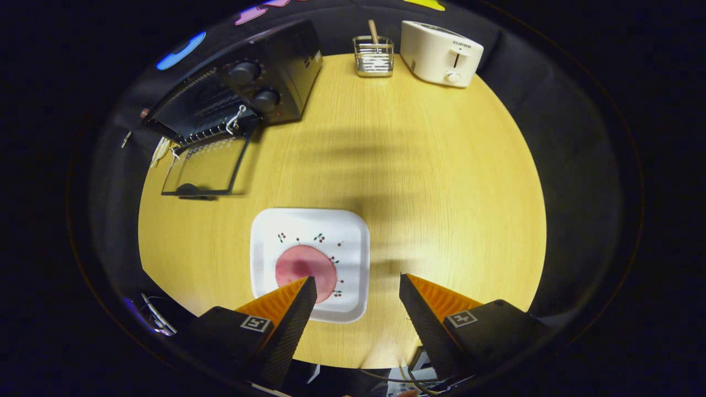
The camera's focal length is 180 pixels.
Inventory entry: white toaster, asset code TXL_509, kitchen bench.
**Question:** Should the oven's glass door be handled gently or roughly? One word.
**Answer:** Gently

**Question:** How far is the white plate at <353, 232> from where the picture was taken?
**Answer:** 224 mm.

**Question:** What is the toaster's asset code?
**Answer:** The toaster's asset code is TXL_509.

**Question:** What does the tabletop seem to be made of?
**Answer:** Light wood or wood laminate

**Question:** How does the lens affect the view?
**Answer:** Fisheye distortion with dark edges

